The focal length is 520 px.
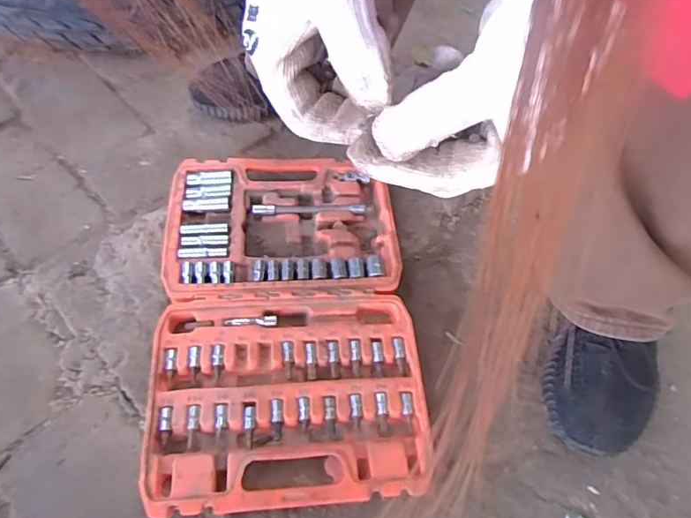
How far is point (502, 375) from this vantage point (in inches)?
21.17

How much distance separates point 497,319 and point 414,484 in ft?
0.679

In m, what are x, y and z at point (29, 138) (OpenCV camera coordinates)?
(-0.398, -0.151, 0.667)

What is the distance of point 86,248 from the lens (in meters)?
0.578

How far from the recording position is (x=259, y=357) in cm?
49.1

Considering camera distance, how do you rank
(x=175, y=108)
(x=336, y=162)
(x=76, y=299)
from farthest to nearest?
(x=175, y=108), (x=336, y=162), (x=76, y=299)

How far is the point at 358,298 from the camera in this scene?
1.724 ft

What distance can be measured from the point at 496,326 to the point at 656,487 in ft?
0.666

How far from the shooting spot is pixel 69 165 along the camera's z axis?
64.9cm

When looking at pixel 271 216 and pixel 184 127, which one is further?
pixel 184 127

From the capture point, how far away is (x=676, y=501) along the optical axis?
464 millimetres

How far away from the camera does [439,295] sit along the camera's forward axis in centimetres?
58.2

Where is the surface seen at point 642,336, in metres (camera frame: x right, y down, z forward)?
(0.275, 0.072, 0.477)

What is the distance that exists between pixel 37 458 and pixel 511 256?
1.682 ft

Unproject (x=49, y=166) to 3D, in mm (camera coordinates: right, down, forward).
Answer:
(-362, -113, 646)

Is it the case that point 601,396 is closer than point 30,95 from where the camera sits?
Yes

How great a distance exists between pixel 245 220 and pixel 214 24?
0.371 m

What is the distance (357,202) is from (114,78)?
40.8 cm

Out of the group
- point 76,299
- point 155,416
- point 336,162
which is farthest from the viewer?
point 336,162

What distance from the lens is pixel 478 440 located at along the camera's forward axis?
0.497 meters

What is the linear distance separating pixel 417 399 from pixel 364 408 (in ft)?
0.166

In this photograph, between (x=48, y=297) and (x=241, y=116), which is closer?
(x=48, y=297)

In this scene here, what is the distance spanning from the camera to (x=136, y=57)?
0.770 m
